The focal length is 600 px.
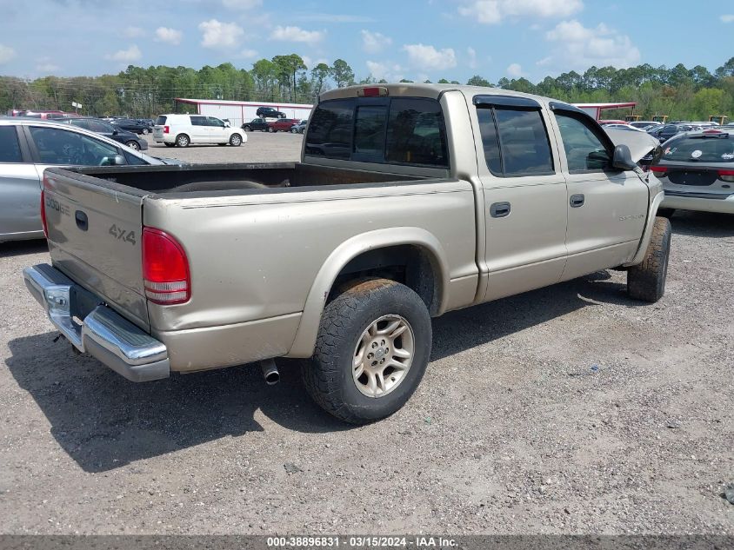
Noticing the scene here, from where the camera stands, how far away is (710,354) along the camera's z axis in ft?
15.6

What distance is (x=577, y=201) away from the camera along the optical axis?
4.68m

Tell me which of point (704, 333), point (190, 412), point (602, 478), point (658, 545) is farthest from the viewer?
point (704, 333)

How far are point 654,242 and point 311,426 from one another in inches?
158

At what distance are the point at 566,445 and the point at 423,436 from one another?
812 mm

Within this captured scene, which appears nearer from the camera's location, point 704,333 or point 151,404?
point 151,404

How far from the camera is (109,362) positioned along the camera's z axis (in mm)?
2880

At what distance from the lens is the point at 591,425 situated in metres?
3.65

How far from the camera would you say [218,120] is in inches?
1353

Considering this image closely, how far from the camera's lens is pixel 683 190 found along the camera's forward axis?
9.63m

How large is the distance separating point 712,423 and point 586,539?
61.1 inches

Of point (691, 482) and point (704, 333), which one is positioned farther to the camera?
point (704, 333)

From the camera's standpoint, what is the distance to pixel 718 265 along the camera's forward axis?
298 inches

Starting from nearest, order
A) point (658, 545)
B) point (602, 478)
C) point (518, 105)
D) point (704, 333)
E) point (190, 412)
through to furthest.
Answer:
point (658, 545) → point (602, 478) → point (190, 412) → point (518, 105) → point (704, 333)

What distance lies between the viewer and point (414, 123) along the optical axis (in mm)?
4270

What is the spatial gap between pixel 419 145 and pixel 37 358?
3175mm

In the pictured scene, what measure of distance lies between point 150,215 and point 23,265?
5.11 meters

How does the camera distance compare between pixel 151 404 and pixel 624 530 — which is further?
pixel 151 404

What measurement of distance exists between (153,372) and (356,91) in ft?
9.46

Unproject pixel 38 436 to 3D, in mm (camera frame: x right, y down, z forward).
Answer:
(-1847, 910, 3385)

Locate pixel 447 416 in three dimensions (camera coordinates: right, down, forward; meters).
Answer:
(0.50, 0.88, 3.72)

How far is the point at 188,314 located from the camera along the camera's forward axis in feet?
9.14

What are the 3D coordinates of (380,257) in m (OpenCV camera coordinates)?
(0.08, -0.11, 3.68)
